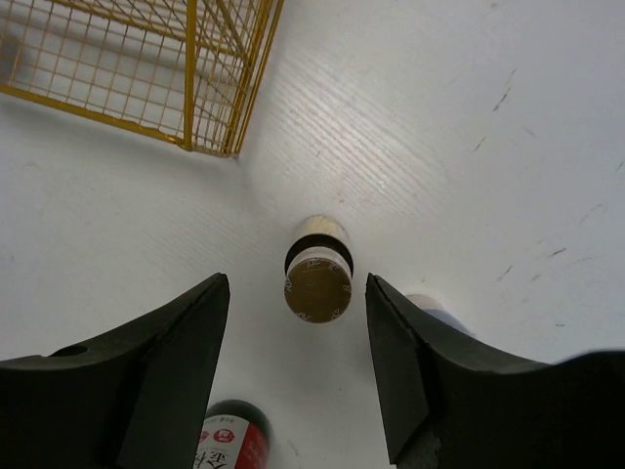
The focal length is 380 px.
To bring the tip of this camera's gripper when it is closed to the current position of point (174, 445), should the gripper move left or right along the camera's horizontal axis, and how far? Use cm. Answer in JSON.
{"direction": "left", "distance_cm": 2.7}

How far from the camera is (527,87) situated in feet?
0.94

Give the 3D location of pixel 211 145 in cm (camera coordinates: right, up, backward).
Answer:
(-8.0, 7.5, -30.0)

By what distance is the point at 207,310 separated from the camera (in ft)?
0.39

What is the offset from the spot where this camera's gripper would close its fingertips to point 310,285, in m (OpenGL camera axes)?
(0.005, -0.002, -0.005)

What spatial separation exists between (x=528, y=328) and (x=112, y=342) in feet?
1.06

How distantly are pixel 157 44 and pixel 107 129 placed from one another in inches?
2.99

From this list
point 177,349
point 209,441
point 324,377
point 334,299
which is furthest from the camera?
point 324,377

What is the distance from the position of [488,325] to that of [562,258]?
0.260 ft

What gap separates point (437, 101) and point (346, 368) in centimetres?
22.5

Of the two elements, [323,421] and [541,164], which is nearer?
[541,164]

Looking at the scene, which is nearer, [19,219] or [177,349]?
[177,349]

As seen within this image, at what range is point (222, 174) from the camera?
301 millimetres

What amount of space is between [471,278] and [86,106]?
1.094ft

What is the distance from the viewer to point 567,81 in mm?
286

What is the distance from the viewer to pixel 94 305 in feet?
1.04

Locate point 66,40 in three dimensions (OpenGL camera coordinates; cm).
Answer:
(-18.8, 15.3, -28.9)

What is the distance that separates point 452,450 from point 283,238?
0.816 feet

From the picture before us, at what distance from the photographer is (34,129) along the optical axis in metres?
0.30

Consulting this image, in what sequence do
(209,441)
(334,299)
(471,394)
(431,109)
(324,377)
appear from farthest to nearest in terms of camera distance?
1. (324,377)
2. (431,109)
3. (209,441)
4. (334,299)
5. (471,394)

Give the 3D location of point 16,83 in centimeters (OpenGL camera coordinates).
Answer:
(-23.1, 12.2, -29.4)

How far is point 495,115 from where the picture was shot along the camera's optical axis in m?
0.29

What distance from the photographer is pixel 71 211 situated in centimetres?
30.8

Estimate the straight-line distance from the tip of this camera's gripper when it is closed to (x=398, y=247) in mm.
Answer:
173

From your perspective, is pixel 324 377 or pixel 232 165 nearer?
pixel 232 165

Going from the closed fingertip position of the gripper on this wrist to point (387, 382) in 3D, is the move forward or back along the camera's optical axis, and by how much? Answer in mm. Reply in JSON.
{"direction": "back", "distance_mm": 43}

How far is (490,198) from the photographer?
0.30 meters
